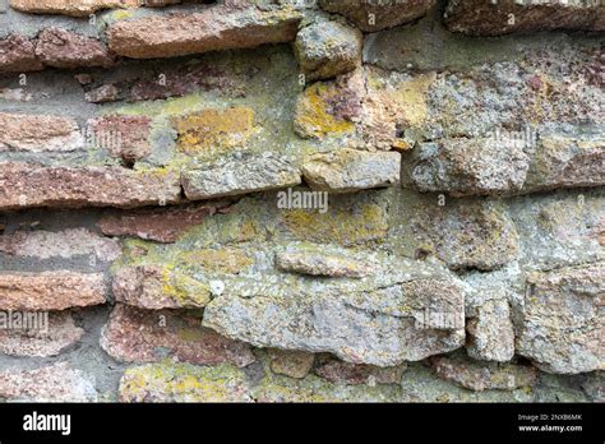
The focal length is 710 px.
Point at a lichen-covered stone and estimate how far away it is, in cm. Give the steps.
Location: (352, 318)
Edges: (204, 323), (462, 315)
Size in the image = √((462 − 204)² + (323 − 315)²) = 258 px
Actual size ≈ 41.0 cm
Distance from the camera = focal length × actual size / size in the image = 710 × 41.0 / 258 = 112.8 cm
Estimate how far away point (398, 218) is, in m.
1.181
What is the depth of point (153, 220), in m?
1.176
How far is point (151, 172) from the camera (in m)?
1.138
